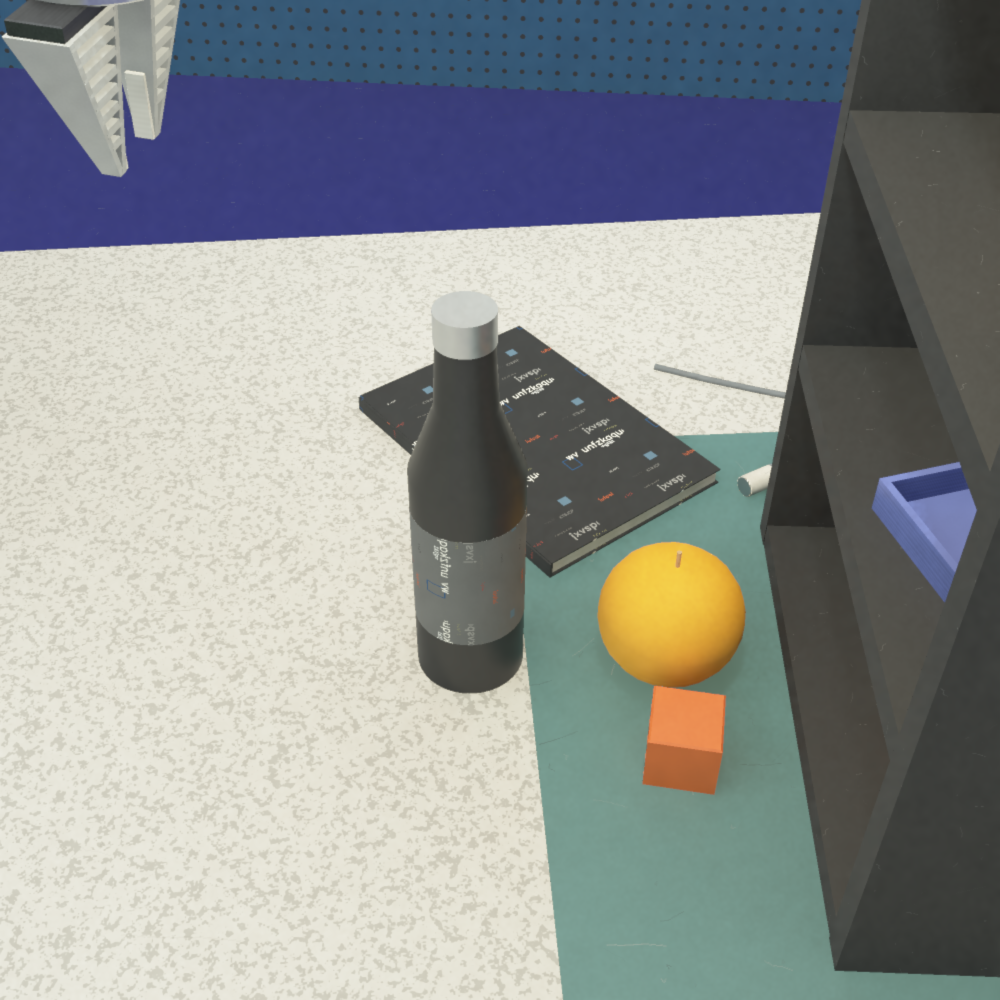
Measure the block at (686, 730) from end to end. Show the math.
Actual size ≈ 5.0 cm
Endpoints: (678, 789), (692, 691)
Size in the image = sqrt((692 - 678)^2 + (789 - 691)^2) = 99 px
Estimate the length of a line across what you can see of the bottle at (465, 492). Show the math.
Actual size ≈ 5.8 cm
Endpoints: (408, 492), (526, 492)
Size in the image = 526 - 408 = 118 px
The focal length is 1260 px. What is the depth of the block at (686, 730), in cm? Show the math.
Depth = focal length * actual size / size in the image = 1260 * 5.0 / 99 = 63.6 cm
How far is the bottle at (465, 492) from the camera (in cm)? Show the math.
Depth = focal length * actual size / size in the image = 1260 * 5.8 / 118 = 61.9 cm
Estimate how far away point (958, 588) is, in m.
0.422
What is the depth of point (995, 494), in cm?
39.1
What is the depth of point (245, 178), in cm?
285.9
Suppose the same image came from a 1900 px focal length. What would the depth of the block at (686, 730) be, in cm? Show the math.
Depth = focal length * actual size / size in the image = 1900 * 5.0 / 99 = 96.0 cm
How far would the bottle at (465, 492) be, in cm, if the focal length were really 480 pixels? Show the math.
Depth = focal length * actual size / size in the image = 480 * 5.8 / 118 = 23.6 cm
